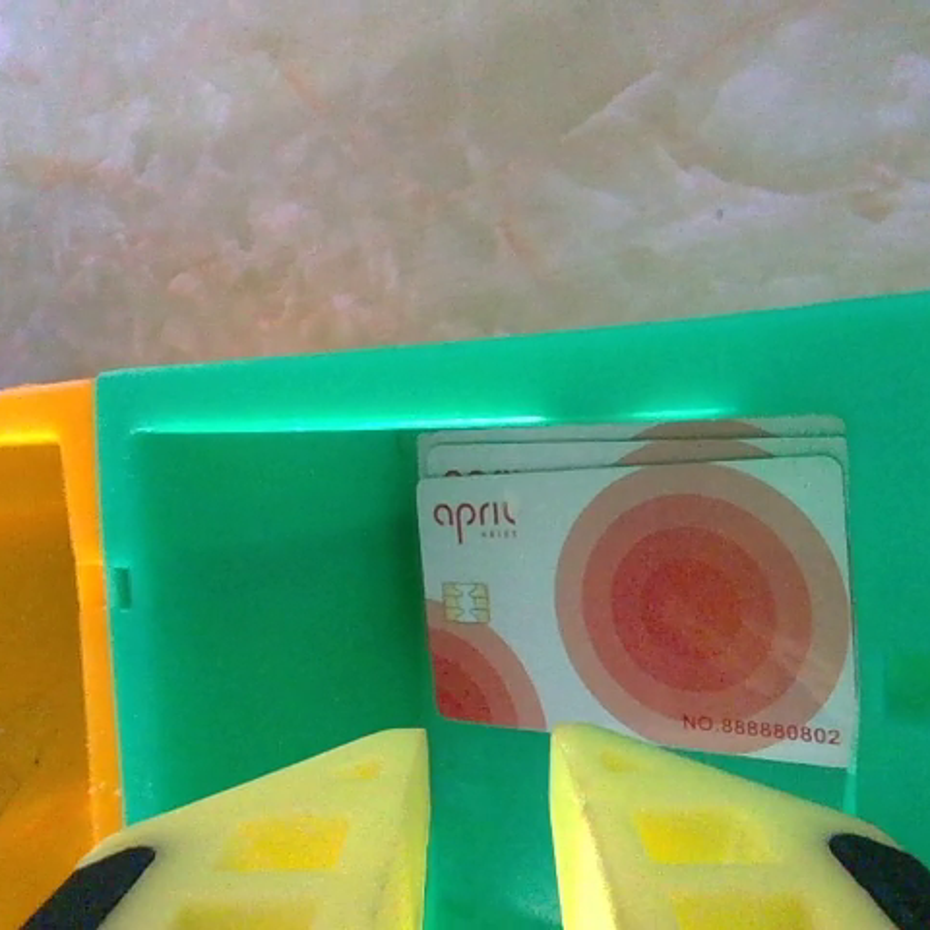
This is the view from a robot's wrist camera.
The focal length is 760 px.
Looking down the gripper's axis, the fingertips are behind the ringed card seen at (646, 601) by 0.051 m.
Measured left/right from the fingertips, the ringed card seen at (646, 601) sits 0.031 m to the right.
